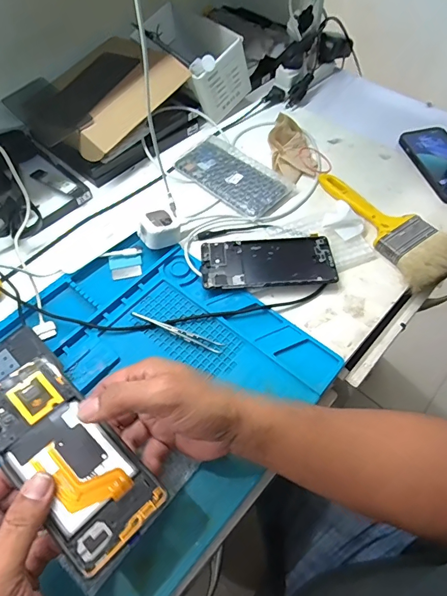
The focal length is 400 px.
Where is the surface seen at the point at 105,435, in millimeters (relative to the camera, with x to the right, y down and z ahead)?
(-93, 108, 317)

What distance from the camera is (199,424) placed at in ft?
0.969

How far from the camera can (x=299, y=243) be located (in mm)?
506

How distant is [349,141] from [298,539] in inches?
22.89

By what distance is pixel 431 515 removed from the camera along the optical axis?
0.323 meters

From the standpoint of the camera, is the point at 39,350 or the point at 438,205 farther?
the point at 438,205

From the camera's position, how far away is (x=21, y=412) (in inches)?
12.47

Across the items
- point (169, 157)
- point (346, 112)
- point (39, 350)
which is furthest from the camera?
point (346, 112)

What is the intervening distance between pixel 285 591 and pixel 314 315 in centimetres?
32.0

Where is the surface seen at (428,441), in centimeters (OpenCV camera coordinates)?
(16.9, 11.8, 33.1)

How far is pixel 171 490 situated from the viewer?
359 mm

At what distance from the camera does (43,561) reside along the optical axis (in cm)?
29.4

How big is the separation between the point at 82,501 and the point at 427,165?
2.015 feet

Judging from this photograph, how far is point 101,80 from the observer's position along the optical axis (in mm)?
612

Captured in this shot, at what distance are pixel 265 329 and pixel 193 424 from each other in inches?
7.05

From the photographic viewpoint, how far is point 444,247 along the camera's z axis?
48.4 cm

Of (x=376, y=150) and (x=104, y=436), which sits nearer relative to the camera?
(x=104, y=436)

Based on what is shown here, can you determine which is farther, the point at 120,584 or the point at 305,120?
the point at 305,120

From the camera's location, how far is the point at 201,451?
331mm

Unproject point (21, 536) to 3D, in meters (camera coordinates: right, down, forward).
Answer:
(-0.130, 0.153, 0.259)

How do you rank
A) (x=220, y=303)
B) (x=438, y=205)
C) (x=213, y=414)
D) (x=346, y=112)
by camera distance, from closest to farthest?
(x=213, y=414), (x=220, y=303), (x=438, y=205), (x=346, y=112)

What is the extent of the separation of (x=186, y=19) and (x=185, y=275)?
0.525 metres

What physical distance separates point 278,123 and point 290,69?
0.153 metres
